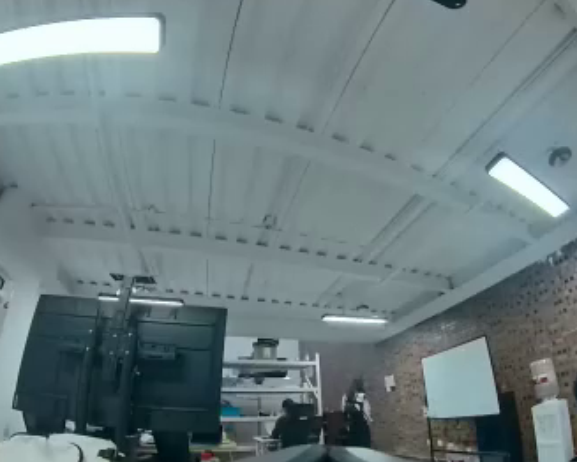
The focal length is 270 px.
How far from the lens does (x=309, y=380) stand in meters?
4.174

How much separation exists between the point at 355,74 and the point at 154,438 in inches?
120.70

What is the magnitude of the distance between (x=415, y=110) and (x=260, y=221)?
1.798 m

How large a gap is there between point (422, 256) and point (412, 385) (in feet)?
8.124

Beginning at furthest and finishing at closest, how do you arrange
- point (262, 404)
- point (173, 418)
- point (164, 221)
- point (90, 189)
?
point (262, 404) → point (164, 221) → point (90, 189) → point (173, 418)

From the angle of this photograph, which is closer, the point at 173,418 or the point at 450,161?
the point at 173,418

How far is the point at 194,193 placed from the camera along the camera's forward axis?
258.8 centimetres

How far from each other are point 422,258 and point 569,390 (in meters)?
2.495

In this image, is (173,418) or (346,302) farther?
(346,302)

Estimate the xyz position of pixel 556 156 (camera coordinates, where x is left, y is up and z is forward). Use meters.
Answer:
(-2.046, 0.767, 1.568)

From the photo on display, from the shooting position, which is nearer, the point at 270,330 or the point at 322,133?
the point at 322,133

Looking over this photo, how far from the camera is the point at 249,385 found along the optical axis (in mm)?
4147

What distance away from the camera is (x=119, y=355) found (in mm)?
1172

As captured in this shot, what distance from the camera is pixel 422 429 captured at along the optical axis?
10.717 feet

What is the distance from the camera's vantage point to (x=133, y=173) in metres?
2.364

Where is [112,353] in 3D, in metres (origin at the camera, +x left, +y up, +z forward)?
(0.930, -0.563, 1.169)

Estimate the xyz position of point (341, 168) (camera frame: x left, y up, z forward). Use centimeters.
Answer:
(-44.6, 55.4, 235.7)

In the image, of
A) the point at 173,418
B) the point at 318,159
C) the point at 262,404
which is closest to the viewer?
the point at 173,418

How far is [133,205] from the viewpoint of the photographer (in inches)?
105.36

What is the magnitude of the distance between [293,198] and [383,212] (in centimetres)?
95.2

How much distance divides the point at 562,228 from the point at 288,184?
3.199m

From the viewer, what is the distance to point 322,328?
16.166 ft

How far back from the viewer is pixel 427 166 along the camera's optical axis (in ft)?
7.444
